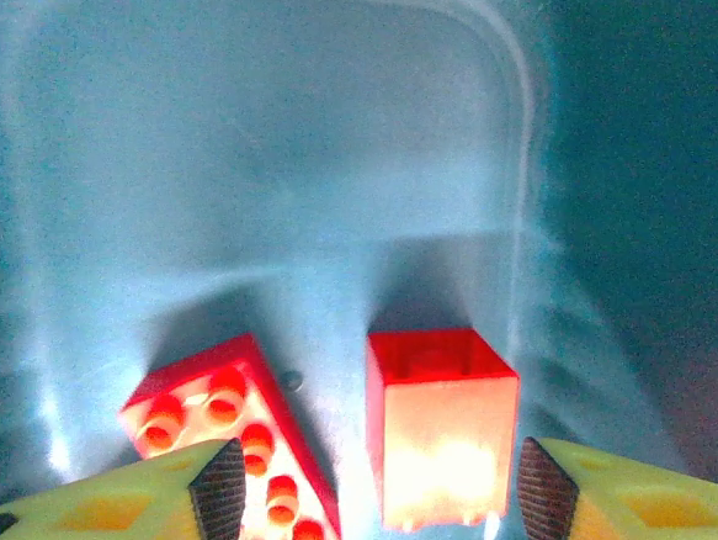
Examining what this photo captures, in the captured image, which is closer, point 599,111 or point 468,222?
point 599,111

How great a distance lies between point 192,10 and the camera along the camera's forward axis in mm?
109

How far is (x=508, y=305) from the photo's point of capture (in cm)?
13.6

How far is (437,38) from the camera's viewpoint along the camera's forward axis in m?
0.12

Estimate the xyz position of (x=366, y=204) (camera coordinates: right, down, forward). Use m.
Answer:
(0.002, -0.017, 0.126)

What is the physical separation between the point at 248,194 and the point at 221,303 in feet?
0.10

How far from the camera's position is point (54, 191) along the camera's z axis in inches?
4.56

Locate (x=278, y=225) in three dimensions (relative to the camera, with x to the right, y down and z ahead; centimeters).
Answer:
(-2.0, -1.1, 12.4)

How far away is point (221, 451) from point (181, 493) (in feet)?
0.05

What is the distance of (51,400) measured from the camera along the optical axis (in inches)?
5.00

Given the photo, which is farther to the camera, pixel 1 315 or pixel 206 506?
pixel 1 315

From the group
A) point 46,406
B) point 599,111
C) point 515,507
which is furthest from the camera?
point 515,507

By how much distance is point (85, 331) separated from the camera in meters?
0.12

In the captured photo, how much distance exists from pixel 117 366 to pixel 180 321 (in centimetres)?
2.1

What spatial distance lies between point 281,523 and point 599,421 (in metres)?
0.08

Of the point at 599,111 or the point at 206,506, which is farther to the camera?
the point at 599,111

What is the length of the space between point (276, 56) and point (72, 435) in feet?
0.37

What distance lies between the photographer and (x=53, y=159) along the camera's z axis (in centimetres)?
11.4

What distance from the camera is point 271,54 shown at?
4.49 inches

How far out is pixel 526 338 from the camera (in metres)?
0.14

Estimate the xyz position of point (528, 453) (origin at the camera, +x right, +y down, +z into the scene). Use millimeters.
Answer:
(31, 33, 86)

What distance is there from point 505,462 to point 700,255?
0.206 feet

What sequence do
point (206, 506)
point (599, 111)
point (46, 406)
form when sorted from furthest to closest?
point (46, 406)
point (599, 111)
point (206, 506)
